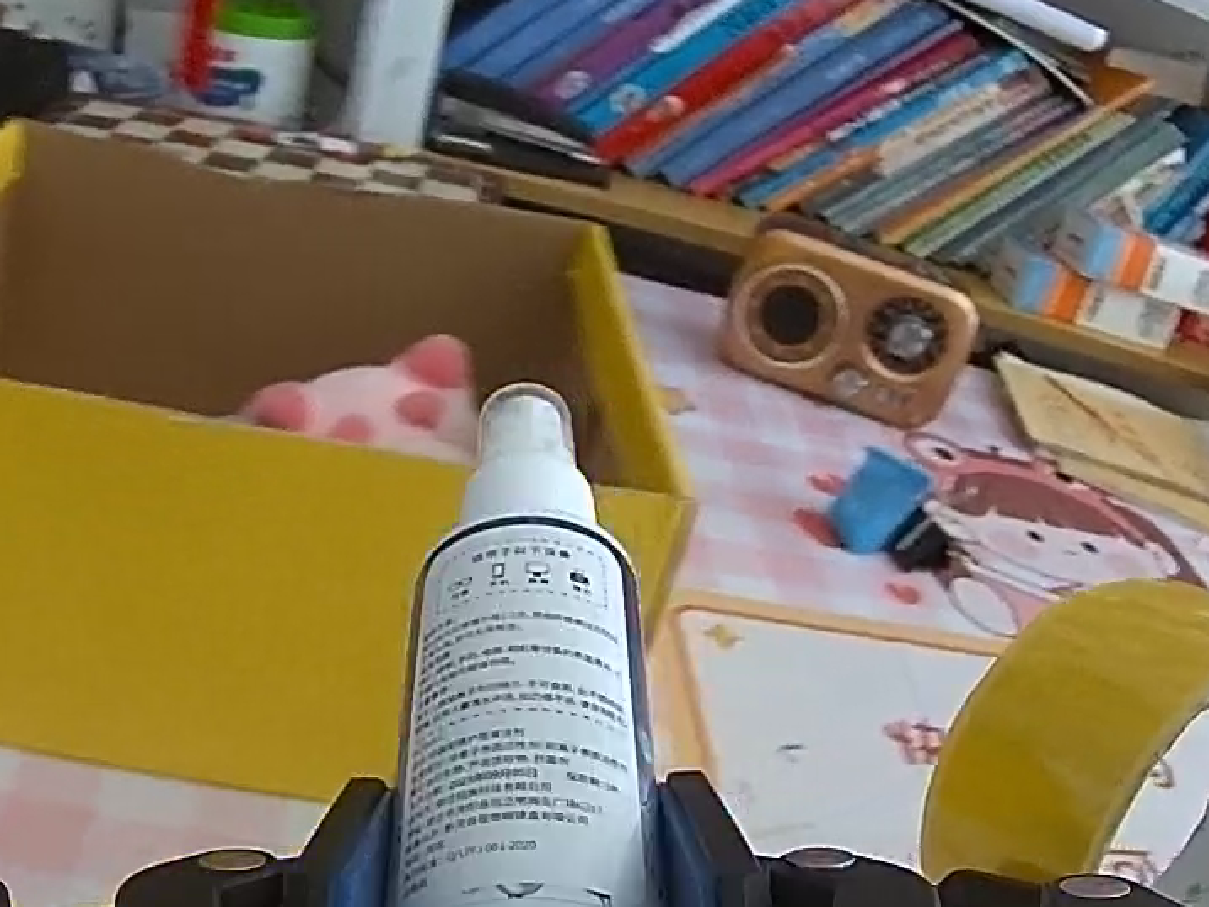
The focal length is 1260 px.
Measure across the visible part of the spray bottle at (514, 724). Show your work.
True span ~ 2.6 cm
Endpoints: (407, 724), (644, 724)
Span in pixels = 644 - 407 = 237 px
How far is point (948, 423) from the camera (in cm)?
71.4
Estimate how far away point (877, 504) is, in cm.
54.4
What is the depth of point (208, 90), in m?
0.785
